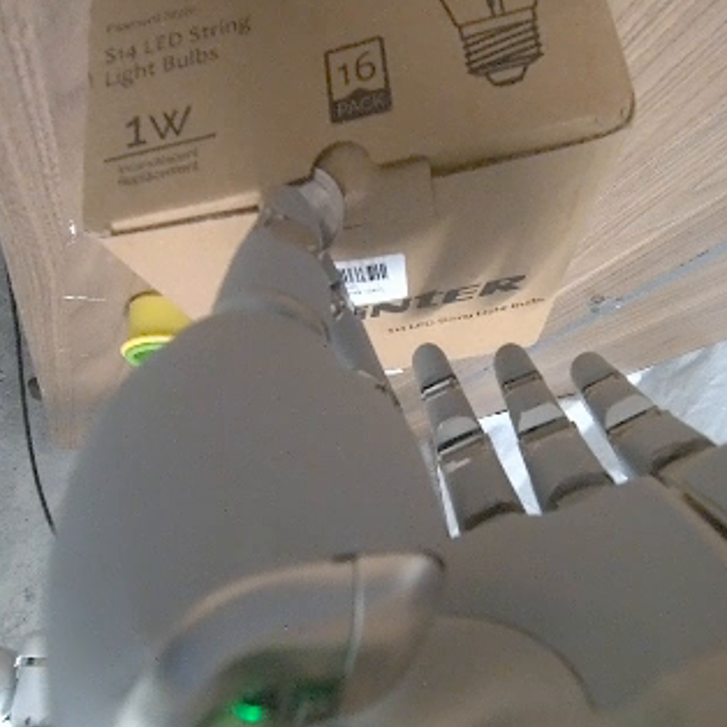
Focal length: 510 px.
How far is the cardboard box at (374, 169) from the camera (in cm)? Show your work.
Physical span ≈ 13.7 cm
Edge pixels: (86, 169), (610, 169)
Span in the image = 610 - 86 = 524 px
Distance = focal length · physical span / span in the image = 510 · 13.7 / 524 = 13.3 cm
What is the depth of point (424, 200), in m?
0.136
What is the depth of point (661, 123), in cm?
25.8
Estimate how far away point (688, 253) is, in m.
0.404
